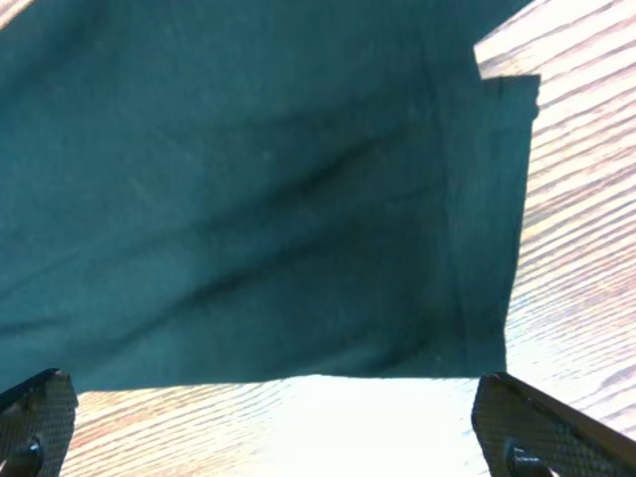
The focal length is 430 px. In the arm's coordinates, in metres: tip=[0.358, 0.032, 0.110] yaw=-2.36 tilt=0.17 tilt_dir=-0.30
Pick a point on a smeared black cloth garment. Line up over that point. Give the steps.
Smeared black cloth garment: at (193, 193)
Where the gripper would land: (295, 243)
Error right in the image ≈ -0.050 m
Error up in the image ≈ 0.022 m
Image right, in the arm's axes = (cos(yaw), sin(yaw)) = (cos(-2.36), sin(-2.36)) = (-0.710, -0.704)
Image up, in the arm's axes = (-sin(yaw), cos(yaw)) = (0.704, -0.710)
Move = error right · image right + error up · image up = -0.050 · (-0.710, -0.704) + 0.022 · (0.704, -0.710) = (0.051, 0.020) m
Goal = tip + move = (0.358, 0.032) + (0.051, 0.020) = (0.409, 0.052) m
Length of the move = √(0.051² + 0.020²) = 0.055 m
Already lined up (within 0.02 m)? 0.055 ≥ 0.02, so no
